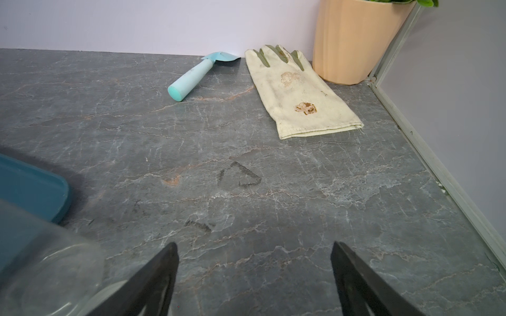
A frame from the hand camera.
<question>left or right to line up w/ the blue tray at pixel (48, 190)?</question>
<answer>left</answer>
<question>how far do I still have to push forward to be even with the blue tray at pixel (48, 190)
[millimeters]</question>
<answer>82 mm</answer>
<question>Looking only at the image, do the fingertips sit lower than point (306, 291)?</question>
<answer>no</answer>
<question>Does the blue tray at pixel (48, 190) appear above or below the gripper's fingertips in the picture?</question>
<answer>above</answer>
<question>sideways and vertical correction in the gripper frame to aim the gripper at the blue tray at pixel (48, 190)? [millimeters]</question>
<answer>left 213 mm; down 25 mm</answer>
